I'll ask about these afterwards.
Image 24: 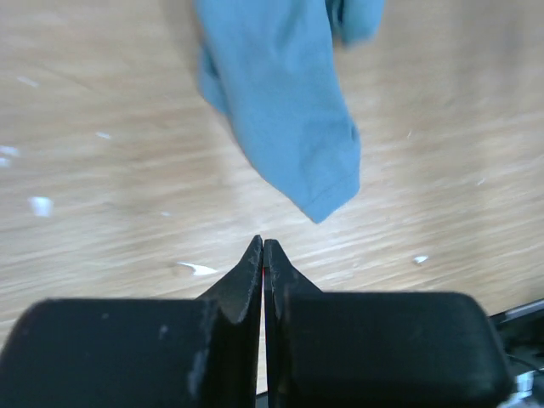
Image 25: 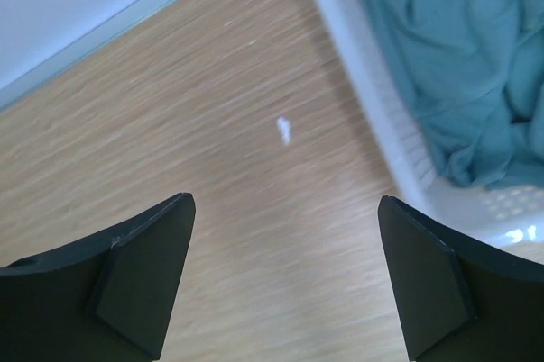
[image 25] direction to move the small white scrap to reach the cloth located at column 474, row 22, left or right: right
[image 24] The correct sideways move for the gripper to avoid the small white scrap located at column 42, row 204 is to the right.
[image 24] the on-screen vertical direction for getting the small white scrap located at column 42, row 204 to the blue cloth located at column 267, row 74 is up
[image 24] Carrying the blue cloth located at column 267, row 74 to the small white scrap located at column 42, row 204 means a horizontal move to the left in the frame.
